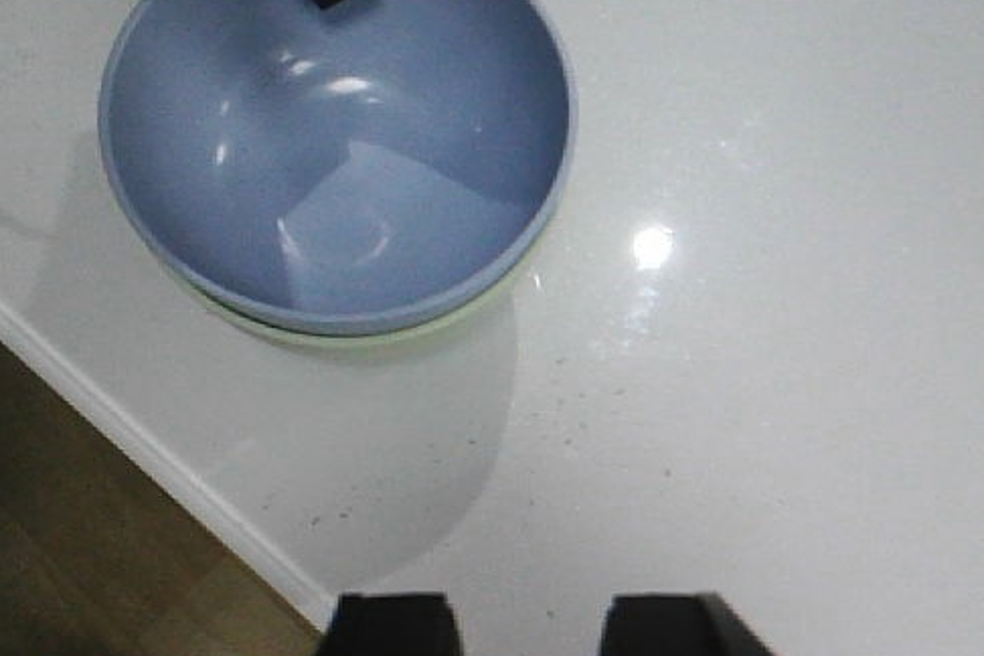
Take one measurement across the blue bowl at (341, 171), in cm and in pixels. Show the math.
Physical span ≈ 13.3 cm
Edges: (102, 137), (569, 137)
Span in pixels = 569 - 102 = 467 px
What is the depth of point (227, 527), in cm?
32.0
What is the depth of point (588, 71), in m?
0.399
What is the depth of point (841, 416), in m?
0.344
